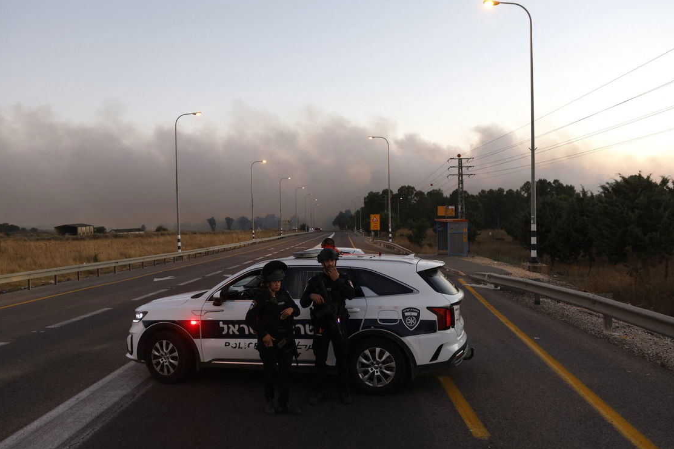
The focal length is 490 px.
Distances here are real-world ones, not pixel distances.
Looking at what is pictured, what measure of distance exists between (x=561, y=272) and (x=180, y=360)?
24659 millimetres

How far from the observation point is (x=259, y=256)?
32.8 metres

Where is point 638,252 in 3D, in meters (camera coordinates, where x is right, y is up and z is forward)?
(17.27, -1.59, 28.44)

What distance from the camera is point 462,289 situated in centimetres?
1560

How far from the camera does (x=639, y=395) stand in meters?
5.63

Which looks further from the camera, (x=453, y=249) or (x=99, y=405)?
(x=453, y=249)

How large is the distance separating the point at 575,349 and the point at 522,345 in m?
0.78

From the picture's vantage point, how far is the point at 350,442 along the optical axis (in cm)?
439

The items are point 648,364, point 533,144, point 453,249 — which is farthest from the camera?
point 453,249

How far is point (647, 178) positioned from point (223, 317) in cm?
3017

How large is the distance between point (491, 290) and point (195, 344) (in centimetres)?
1175

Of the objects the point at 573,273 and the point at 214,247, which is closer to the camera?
the point at 573,273

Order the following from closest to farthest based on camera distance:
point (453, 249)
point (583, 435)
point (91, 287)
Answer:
point (583, 435) < point (91, 287) < point (453, 249)

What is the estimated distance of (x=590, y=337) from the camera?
8.92m

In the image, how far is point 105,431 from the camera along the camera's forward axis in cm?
468

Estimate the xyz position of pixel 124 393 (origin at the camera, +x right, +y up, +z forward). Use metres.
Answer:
(-2.52, -2.01, 5.83)

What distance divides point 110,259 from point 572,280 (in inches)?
1004

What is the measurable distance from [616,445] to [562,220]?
37666 mm

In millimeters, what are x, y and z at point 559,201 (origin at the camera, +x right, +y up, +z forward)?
(19688, 2003, 43907)

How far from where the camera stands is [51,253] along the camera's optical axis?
29531 millimetres

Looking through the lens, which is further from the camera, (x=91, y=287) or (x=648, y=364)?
(x=91, y=287)

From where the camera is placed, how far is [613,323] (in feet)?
33.8

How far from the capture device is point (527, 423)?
188 inches
